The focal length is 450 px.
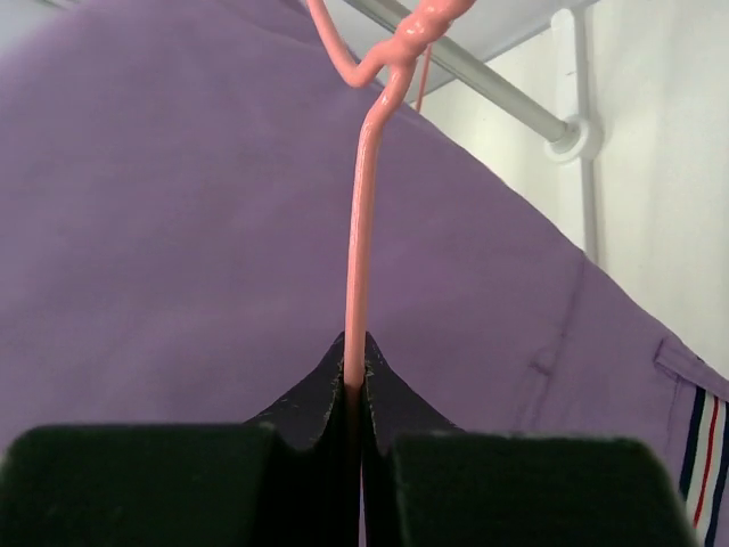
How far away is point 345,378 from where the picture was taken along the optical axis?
4.16 inches

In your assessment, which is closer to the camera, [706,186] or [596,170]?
[706,186]

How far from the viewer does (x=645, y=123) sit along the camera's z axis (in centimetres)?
46.0

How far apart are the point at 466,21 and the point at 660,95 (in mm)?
310

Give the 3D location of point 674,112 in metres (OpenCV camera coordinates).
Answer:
(0.307, -0.163, 0.436)

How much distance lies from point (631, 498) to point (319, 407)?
0.064 meters

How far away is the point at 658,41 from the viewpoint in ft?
1.527

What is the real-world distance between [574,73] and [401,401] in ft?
1.852

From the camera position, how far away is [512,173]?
60.4 centimetres

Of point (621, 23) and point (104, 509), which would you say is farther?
point (621, 23)

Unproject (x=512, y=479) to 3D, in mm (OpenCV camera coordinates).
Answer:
(11, 14, 32)

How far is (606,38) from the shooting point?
520 mm

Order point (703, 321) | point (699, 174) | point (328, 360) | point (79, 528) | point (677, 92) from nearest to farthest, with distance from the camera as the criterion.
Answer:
point (79, 528)
point (328, 360)
point (703, 321)
point (699, 174)
point (677, 92)

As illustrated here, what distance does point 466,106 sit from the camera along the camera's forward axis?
0.720 meters

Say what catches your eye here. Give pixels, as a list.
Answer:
- pink hanger [361,217]

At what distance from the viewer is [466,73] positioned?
0.406 meters

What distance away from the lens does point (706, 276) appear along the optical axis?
38.3 cm

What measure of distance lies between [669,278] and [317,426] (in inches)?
17.35
